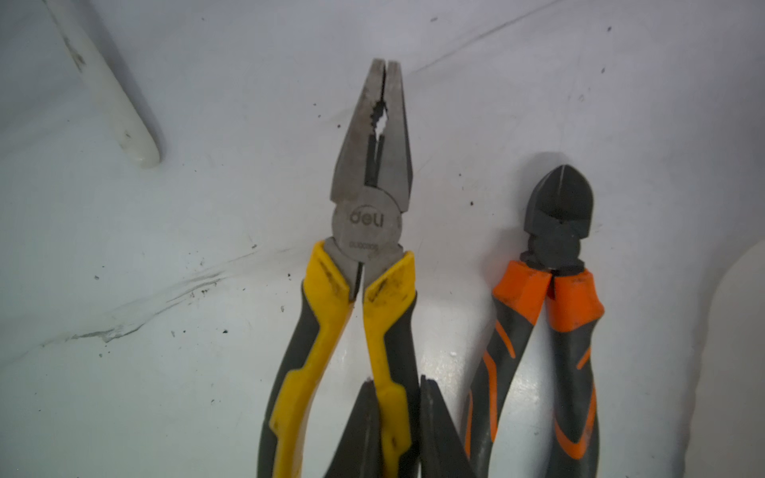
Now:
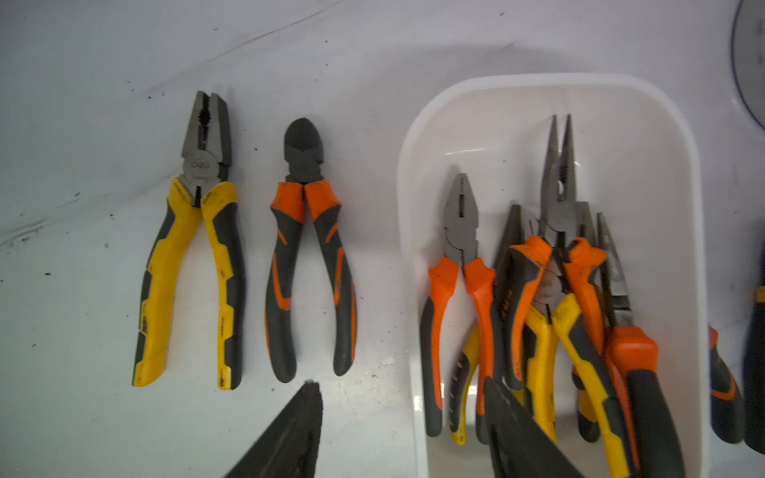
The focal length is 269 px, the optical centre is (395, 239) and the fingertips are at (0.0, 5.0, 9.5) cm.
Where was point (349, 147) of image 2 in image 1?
[618, 207]
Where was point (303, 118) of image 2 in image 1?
[566, 166]
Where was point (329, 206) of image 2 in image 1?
[592, 317]
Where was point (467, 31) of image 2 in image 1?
out of view
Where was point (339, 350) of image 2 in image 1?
out of view
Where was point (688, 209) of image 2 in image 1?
out of view
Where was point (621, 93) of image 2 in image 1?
out of view
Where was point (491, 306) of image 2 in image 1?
out of view
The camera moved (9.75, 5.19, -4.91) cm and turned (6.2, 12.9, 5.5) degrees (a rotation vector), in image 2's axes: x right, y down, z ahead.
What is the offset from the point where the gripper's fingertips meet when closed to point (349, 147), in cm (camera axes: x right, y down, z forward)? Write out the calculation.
Same point in image 1: (618, 207)
Lens distortion: small
Corrected for the turn = (618, 207) rotated by (-6.2, -12.9, -5.5) degrees = (527, 223)
Parallax in x = 527 - 349 = 178 px
Pixels from centre = 527 - 395 = 132 px
Depth = (focal length * move right - pixels from centre * move ahead) / parallax = (269 * 9.75 - 132 * (-4.91)) / 178 = (2622.75 - (-648.12)) / 178 = 3270.87 / 178 = 18.4 cm
Right of the camera ≈ -3.2 cm
Down from the camera ≈ -5.9 cm
Offset = (right, down, depth) - fingertips = (-3.2, -5.9, 18.4) - (0.0, 5.0, 9.5) = (-3.2, -10.9, 8.9) cm
Between the fingers? no
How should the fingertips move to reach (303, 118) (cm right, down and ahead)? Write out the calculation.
Same point in image 1: (566, 166)
Lens distortion: small
Corrected for the turn = (566, 166) rotated by (-6.2, -12.9, -5.5) degrees = (482, 191)
Parallax in x = 482 - 303 = 179 px
Pixels from centre = 482 - 395 = 87 px
Depth = (focal length * move right - pixels from centre * move ahead) / parallax = (269 * 9.75 - 87 * (-4.91)) / 179 = (2622.75 - (-427.17)) / 179 = 3049.92 / 179 = 17.0 cm
Right of the camera ≈ -5.9 cm
Down from the camera ≈ -7.2 cm
Offset = (right, down, depth) - fingertips = (-5.9, -7.2, 17.0) - (0.0, 5.0, 9.5) = (-5.9, -12.2, 7.5) cm
Between the fingers? no
